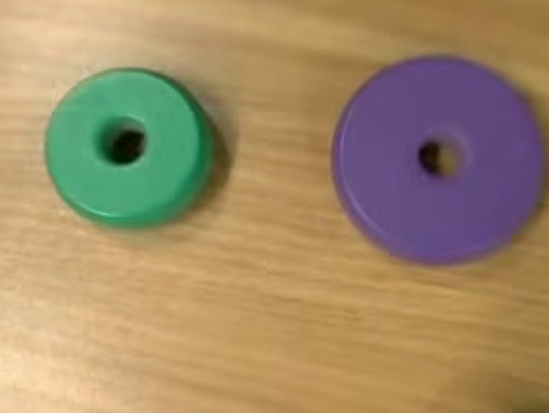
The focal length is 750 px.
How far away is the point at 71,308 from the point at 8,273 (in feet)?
0.087

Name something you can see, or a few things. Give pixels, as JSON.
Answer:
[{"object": "purple ring", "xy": [438, 193]}]

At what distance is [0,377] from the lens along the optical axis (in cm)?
27.9

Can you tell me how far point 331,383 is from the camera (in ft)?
0.881

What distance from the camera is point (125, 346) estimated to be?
0.909 ft

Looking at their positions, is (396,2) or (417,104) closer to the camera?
(417,104)

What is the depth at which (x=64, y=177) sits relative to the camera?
0.270 metres

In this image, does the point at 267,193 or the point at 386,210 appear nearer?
the point at 386,210

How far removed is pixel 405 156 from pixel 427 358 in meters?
0.074

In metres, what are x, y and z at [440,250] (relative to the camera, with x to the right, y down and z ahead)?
(0.058, 0.015, 0.255)

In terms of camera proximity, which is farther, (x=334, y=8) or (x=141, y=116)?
(x=334, y=8)

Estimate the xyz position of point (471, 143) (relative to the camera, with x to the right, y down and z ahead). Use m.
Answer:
(0.070, -0.023, 0.258)

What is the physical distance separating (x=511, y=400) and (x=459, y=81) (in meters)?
0.117

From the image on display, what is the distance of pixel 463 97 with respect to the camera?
0.857 feet

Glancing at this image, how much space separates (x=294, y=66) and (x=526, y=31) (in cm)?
9.3

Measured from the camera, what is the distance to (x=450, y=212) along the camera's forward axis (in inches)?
10.05

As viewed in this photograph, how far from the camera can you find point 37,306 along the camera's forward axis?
0.282 m

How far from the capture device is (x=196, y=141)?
26.8 centimetres
